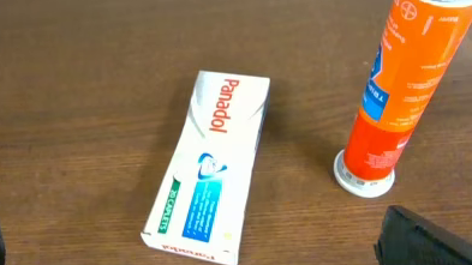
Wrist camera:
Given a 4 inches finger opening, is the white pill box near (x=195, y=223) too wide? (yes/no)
No.
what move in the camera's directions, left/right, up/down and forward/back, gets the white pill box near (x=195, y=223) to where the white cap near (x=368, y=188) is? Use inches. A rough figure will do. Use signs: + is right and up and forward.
4, 0, 1
